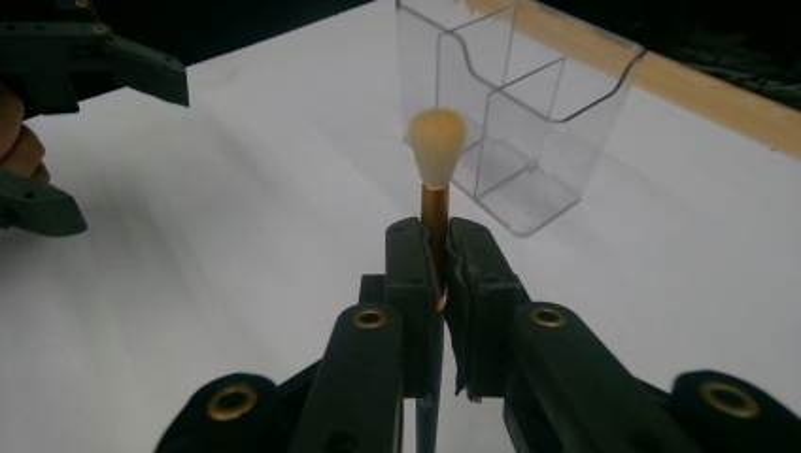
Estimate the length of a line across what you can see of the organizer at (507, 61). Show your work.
Actual span ≈ 13.4 cm
Opposite edges: (400, 64), (602, 151)
Span in the image = sqrt((602 - 400)^2 + (151 - 64)^2) = 220 px
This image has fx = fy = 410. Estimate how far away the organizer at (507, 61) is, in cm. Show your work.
Depth = focal length * actual span / span in the image = 410 * 13.4 / 220 = 25.0 cm
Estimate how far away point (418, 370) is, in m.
0.08
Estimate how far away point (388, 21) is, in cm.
44.2
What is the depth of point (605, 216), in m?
0.26
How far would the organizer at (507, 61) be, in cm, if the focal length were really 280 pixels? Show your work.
Depth = focal length * actual span / span in the image = 280 * 13.4 / 220 = 17.1 cm
